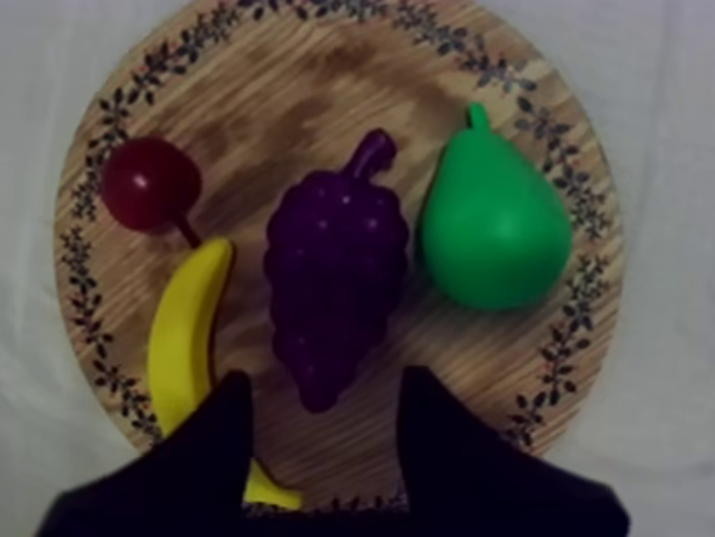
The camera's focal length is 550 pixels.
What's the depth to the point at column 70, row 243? Its depth is about 0.305 m.
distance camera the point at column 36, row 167 0.312 m.
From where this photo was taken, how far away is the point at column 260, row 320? Estimated at 0.306 m.
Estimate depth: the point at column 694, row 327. The depth is 0.275 m.
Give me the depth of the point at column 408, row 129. Roughly 0.281 m from the viewpoint.
